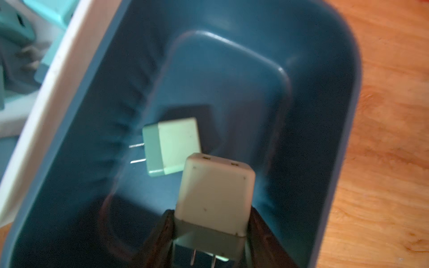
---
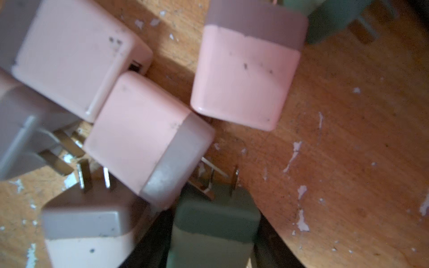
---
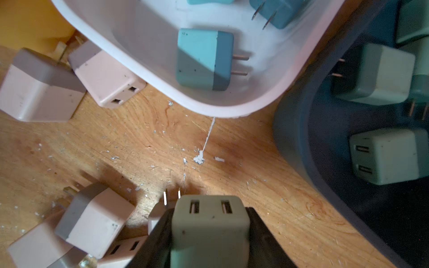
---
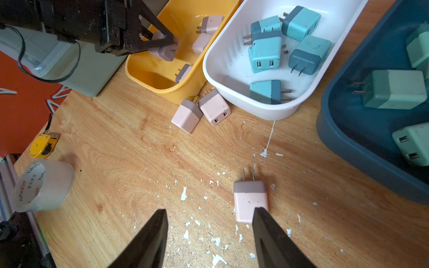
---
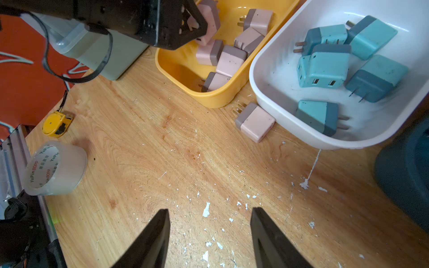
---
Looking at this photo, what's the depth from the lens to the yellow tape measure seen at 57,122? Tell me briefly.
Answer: Looks like 0.356 m.
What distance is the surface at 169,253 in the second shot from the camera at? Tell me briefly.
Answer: 0.075 m or so.
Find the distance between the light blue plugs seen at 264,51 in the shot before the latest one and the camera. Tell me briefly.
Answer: About 0.224 m from the camera.
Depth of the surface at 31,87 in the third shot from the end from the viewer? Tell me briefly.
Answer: Maybe 0.108 m.
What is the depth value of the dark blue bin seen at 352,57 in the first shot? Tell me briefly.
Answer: Maybe 0.105 m.
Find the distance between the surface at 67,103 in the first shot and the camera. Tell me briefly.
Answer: Roughly 0.099 m from the viewpoint.
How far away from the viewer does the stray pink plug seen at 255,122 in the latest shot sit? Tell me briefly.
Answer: Estimated at 0.221 m.
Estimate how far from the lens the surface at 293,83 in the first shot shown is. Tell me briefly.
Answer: Around 0.157 m.
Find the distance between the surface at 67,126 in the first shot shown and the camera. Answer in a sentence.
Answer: The surface at 67,126 in the first shot shown sits about 0.084 m away.
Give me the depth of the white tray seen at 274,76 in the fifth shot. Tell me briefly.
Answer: I'd say 0.258 m.
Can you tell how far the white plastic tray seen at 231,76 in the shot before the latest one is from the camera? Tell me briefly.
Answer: 0.290 m, roughly.
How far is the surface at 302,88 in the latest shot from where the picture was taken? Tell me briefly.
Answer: It's roughly 0.241 m from the lens.
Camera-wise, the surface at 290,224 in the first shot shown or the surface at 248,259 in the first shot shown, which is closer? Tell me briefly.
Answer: That's the surface at 248,259 in the first shot shown.
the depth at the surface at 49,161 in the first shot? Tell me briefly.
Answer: I'd estimate 0.082 m.
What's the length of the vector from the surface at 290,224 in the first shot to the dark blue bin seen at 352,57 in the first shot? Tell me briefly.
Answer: They're about 0.118 m apart.
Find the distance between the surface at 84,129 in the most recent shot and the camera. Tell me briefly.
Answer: 0.353 m from the camera.
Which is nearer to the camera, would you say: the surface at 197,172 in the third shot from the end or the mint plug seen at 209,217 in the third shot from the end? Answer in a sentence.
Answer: It looks like the mint plug seen at 209,217 in the third shot from the end is nearer.
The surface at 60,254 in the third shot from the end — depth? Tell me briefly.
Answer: It's 0.126 m away.
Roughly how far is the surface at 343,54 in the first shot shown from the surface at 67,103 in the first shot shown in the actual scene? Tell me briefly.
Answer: My estimate is 0.195 m.
